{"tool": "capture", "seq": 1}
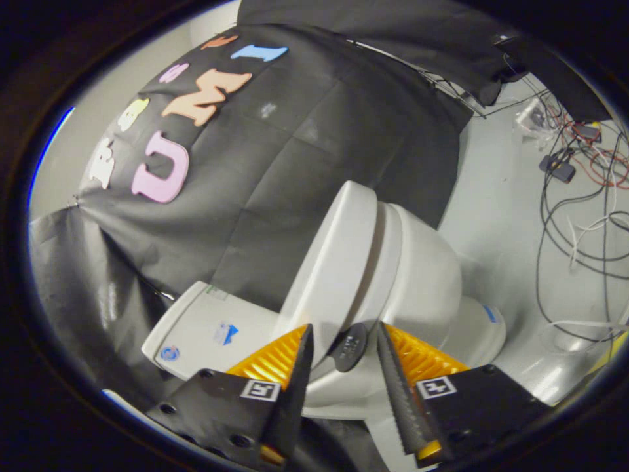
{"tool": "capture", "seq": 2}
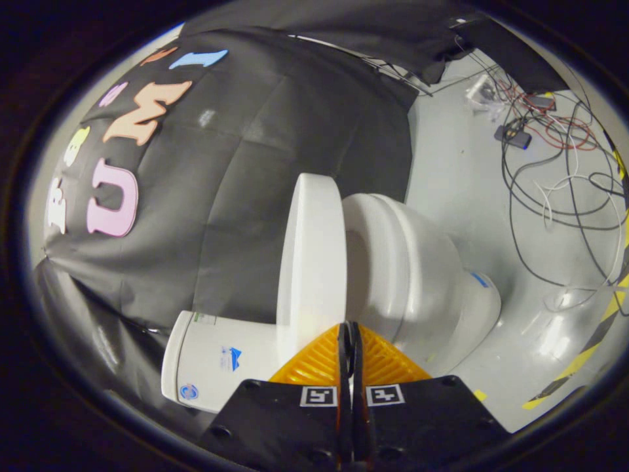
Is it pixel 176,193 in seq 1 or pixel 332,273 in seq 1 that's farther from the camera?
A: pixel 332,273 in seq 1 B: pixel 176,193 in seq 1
B
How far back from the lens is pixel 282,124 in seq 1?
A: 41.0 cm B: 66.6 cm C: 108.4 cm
B
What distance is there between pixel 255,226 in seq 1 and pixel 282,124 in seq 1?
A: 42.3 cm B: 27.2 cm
A
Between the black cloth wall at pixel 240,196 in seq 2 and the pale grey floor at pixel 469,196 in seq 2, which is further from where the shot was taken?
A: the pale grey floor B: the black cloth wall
B
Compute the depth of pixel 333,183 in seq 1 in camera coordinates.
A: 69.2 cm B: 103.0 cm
A
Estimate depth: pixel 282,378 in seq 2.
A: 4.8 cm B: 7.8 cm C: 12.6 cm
B
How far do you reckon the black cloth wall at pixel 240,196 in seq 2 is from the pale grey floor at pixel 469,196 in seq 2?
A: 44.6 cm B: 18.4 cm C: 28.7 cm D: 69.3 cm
D
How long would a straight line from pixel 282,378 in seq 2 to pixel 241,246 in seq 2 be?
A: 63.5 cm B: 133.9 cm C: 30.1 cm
A
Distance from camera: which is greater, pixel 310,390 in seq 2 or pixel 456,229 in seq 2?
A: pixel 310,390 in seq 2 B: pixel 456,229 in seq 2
B
